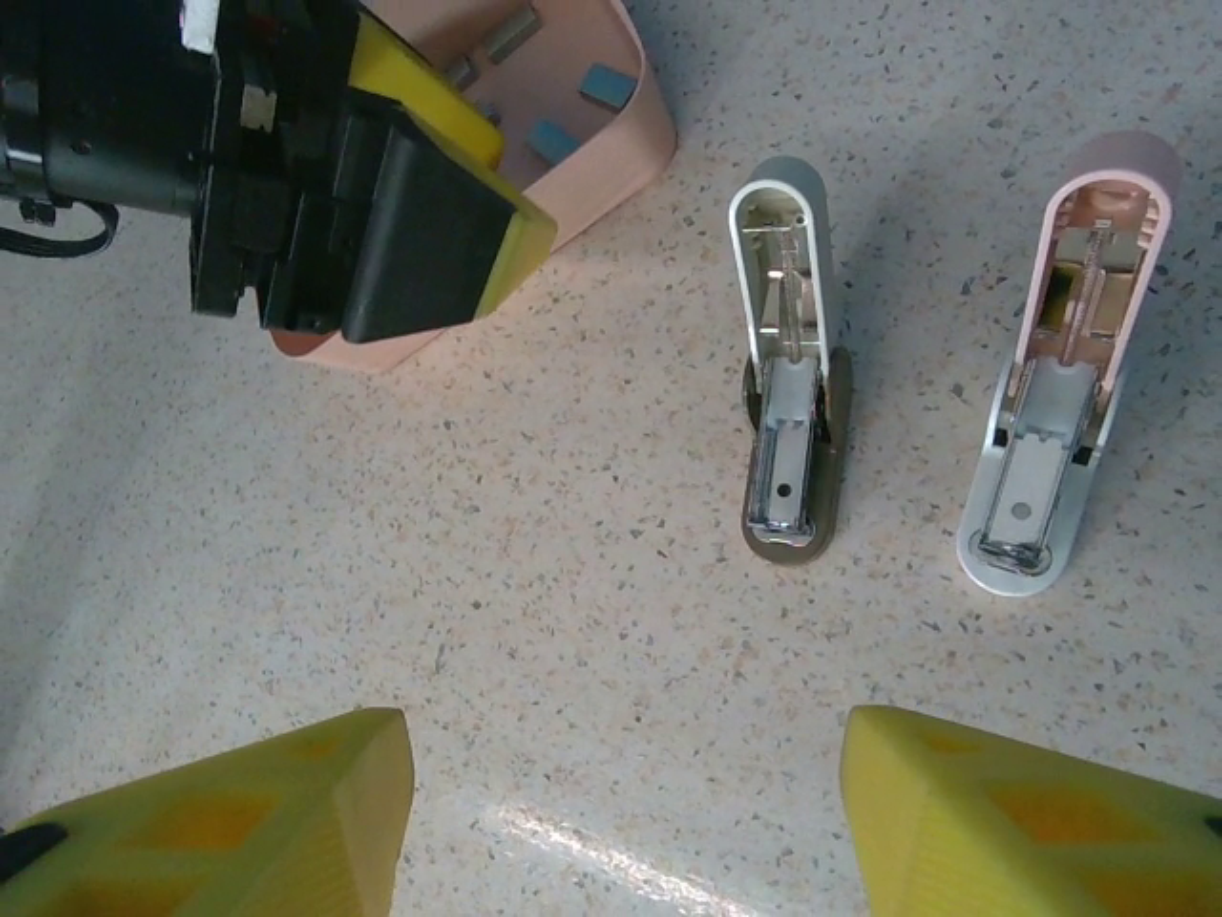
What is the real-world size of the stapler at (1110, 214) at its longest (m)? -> 0.113 m
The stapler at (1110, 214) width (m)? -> 0.025 m
